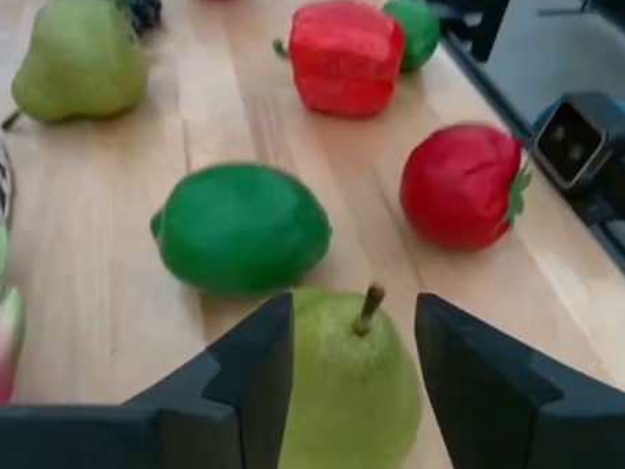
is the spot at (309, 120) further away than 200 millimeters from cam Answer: yep
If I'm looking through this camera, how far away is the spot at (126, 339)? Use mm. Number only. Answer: 222
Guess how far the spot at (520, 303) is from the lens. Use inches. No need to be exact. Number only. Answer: 9
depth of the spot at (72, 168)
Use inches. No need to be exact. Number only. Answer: 12
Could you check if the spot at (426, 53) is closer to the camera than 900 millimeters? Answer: yep
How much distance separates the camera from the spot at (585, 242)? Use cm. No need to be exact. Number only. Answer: 27
